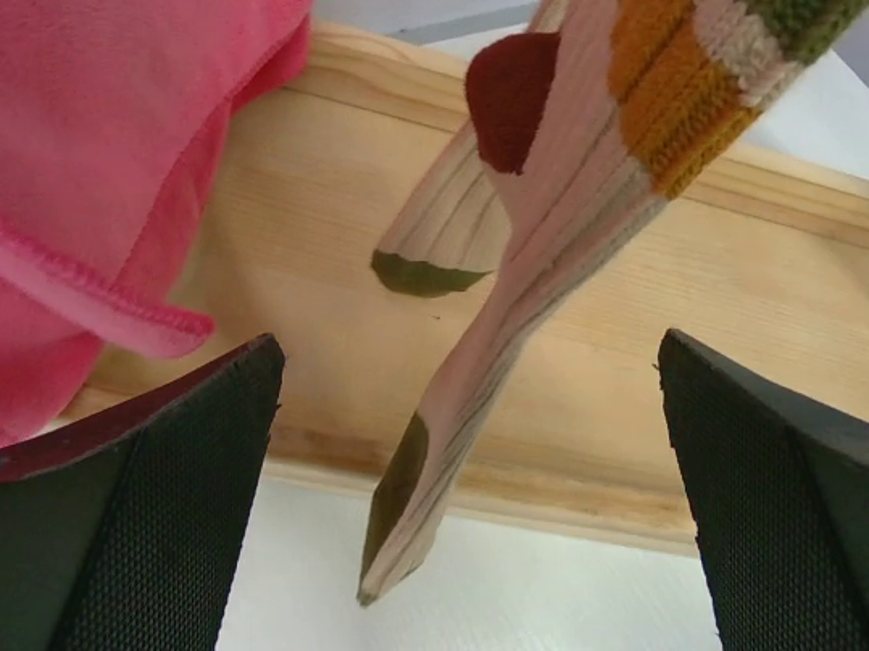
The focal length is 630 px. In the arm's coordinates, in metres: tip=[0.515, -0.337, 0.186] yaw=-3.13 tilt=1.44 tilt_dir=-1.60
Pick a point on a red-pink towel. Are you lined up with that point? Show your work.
Red-pink towel: pixel (124, 10)
Where the gripper would land if lowered straight down: (395, 470)
Error right in the image: about -0.094 m
Error up in the image: about 0.081 m
Image right, in the arm's axes = (cos(yaw), sin(yaw)) = (cos(-3.13), sin(-3.13)) = (-1.000, -0.012)
Image up, in the arm's axes = (-sin(yaw), cos(yaw)) = (0.012, -1.000)
Move = error right * image right + error up * image up = -0.094 * (-1.000, -0.012) + 0.081 * (0.012, -1.000) = (0.095, -0.080) m
New position = tip + move = (0.515, -0.337) + (0.095, -0.080) = (0.610, -0.417) m
Distance to move = sqrt(0.095^2 + (-0.080)^2) = 0.124 m
Lined up (within 0.02 m)? 0.124 >= 0.02, so no
